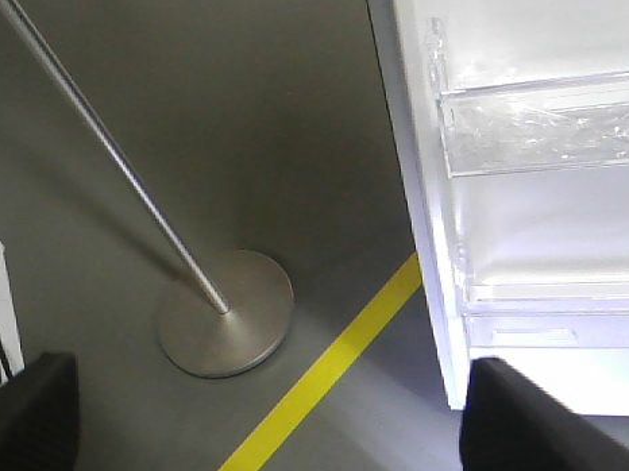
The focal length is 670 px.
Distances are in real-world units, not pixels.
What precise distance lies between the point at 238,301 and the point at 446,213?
734 mm

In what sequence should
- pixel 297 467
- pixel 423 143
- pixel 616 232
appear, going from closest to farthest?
pixel 423 143, pixel 616 232, pixel 297 467

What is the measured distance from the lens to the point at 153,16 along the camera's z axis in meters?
2.08

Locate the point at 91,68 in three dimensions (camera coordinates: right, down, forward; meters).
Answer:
(-0.673, -0.506, 1.997)

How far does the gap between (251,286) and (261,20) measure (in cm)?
93.1

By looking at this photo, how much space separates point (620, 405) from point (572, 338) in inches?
11.39

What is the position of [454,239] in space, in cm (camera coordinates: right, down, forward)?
(13.3, 0.4, 64.5)

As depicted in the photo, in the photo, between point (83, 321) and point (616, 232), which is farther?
point (83, 321)

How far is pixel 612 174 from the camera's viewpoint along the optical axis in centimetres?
58.8

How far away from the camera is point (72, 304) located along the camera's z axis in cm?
142.3

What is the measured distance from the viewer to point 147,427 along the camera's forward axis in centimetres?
119.3

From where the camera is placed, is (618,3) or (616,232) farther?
(616,232)

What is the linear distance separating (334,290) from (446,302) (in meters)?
0.58

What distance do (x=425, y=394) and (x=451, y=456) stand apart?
11.4 centimetres

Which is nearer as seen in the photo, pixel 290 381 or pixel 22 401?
pixel 22 401

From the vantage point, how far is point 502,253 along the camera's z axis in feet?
2.28

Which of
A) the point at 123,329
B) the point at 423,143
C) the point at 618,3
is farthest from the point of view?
the point at 123,329

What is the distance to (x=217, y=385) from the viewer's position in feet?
3.97

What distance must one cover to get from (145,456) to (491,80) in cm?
93.6

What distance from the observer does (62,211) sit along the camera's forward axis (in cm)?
162.5

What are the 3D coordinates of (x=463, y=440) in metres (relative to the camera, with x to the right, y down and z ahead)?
(0.027, 0.038, 0.124)

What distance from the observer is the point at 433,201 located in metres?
0.59

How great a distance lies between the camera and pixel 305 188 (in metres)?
1.47
